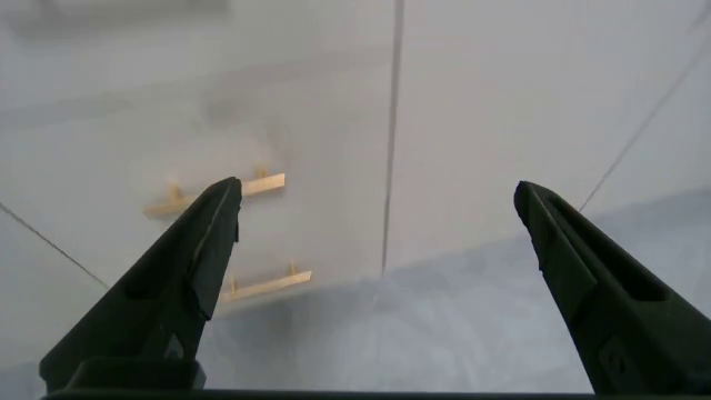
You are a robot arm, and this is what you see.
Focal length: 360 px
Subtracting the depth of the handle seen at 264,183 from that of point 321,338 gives 28 cm.
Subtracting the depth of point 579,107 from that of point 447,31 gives -16 cm.
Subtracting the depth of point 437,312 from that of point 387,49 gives -38 cm.
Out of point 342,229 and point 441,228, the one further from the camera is point 441,228.
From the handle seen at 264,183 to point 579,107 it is 44 cm.
